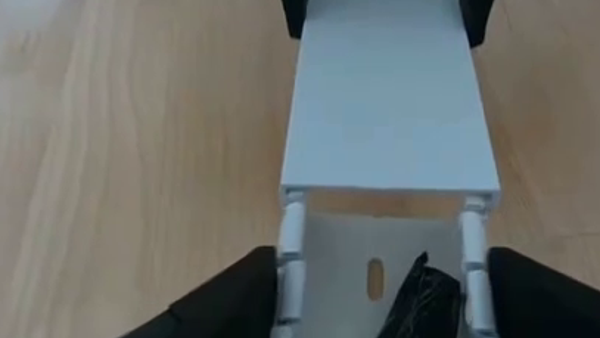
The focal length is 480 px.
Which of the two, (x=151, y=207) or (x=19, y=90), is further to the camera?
(x=19, y=90)

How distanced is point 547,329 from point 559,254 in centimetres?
7.3

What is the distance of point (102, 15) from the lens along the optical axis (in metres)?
0.223

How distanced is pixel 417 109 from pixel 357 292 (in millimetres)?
51

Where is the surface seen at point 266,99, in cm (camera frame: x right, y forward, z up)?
(-1.2, 18.8, 2.7)

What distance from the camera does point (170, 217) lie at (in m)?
0.161

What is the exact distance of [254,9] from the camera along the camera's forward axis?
21.9 centimetres

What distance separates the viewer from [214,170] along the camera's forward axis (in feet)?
0.560

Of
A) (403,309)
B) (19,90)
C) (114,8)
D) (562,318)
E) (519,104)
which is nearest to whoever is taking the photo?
(562,318)

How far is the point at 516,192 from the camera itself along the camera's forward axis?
0.504 feet

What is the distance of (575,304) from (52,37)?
223 mm

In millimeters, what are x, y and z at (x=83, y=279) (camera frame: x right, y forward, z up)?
(-66, 151, -34)

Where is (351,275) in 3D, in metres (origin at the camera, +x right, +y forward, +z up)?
(0.015, 0.132, -0.030)

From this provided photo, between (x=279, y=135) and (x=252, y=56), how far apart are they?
43 mm

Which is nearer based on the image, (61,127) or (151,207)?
(151,207)

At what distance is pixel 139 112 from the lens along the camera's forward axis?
188mm

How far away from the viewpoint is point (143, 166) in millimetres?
174

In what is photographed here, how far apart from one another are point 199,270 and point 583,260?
11.8 cm

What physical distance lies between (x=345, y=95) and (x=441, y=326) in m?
0.061

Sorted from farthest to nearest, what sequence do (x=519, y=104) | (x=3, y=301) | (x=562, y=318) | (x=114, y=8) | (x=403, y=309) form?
(x=114, y=8), (x=519, y=104), (x=3, y=301), (x=403, y=309), (x=562, y=318)

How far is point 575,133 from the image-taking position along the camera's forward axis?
0.165 metres

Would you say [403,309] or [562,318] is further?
[403,309]

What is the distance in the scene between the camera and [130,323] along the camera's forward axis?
142 mm
